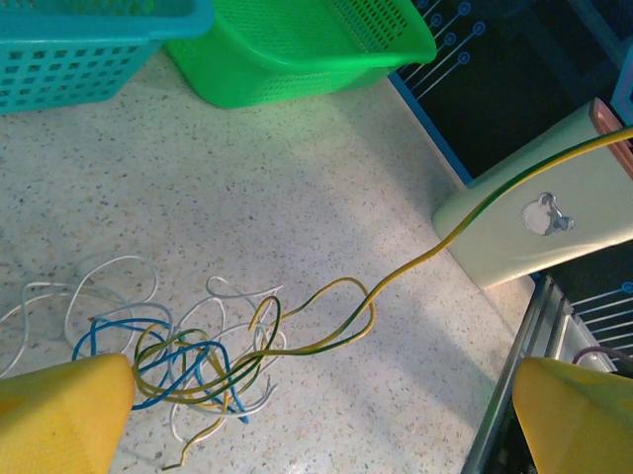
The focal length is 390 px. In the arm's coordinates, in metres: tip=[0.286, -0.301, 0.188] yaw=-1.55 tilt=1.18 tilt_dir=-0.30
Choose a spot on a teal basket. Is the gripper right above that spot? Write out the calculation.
Teal basket: at (53, 35)
Going straight down, the gripper lands at: (136, 441)
Gap right in the picture ≈ -0.101 m
Gap up in the picture ≈ 0.147 m
Picture right, in the arm's axes = (cos(yaw), sin(yaw)) = (cos(-1.55), sin(-1.55)) = (0.021, -1.000)
Picture up, in the arm's axes = (-sin(yaw), cos(yaw)) = (1.000, 0.021)
Move = gap right × picture right + gap up × picture up = -0.101 × (0.021, -1.000) + 0.147 × (1.000, 0.021) = (0.145, 0.104) m
New position = tip + move = (0.286, -0.301) + (0.145, 0.104) = (0.431, -0.197) m
Distance to move = √(0.145² + 0.104²) = 0.178 m
Lined up (within 0.02 m)? 0.178 ≥ 0.02, so no
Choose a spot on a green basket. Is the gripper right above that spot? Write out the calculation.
Green basket: at (346, 58)
Going straight down, the gripper lands at: (136, 441)
Gap right in the picture ≈ 0.073 m
Gap up in the picture ≈ 0.296 m
Picture right, in the arm's axes = (cos(yaw), sin(yaw)) = (cos(-1.55), sin(-1.55)) = (0.021, -1.000)
Picture up, in the arm's axes = (-sin(yaw), cos(yaw)) = (1.000, 0.021)
Move = gap right × picture right + gap up × picture up = 0.073 × (0.021, -1.000) + 0.296 × (1.000, 0.021) = (0.298, -0.067) m
New position = tip + move = (0.286, -0.301) + (0.298, -0.067) = (0.584, -0.368) m
Distance to move = √(0.298² + (-0.067)²) = 0.305 m
Lined up (within 0.02 m)? 0.305 ≥ 0.02, so no
